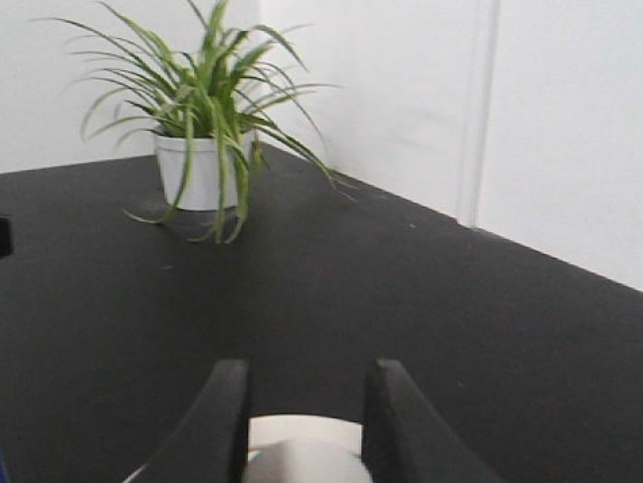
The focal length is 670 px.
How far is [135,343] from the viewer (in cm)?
71.7

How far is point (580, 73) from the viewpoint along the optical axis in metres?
0.868

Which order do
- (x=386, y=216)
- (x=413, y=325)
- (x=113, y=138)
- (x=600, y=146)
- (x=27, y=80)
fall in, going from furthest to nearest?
(x=113, y=138) → (x=27, y=80) → (x=386, y=216) → (x=600, y=146) → (x=413, y=325)

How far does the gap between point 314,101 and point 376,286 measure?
2.133 ft

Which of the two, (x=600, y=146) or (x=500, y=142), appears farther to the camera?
(x=500, y=142)

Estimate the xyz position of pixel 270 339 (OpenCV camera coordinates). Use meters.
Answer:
(-0.059, 0.112, 0.753)

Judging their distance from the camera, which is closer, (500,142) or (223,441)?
(223,441)

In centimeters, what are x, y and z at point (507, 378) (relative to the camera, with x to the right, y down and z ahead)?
(19.0, 14.0, 68.6)

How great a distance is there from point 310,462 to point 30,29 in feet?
4.522

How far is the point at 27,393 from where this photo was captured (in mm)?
628

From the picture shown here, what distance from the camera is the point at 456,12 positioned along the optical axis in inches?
40.76

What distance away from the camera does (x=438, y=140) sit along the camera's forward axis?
1.124 m

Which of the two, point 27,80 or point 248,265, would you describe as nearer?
point 248,265

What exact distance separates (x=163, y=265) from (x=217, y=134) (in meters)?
0.236

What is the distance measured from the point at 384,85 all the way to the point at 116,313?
67.5 cm

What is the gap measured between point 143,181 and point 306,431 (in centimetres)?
95.7

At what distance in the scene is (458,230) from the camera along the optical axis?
1.093m

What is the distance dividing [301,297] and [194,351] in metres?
0.191

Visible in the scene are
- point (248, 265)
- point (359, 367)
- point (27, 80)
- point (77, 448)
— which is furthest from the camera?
point (27, 80)

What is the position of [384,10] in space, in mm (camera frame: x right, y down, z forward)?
(111, -407, 1178)

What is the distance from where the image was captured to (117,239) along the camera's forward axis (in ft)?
3.237

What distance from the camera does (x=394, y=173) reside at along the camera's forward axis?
4.083 ft

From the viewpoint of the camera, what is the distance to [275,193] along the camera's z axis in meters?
1.251
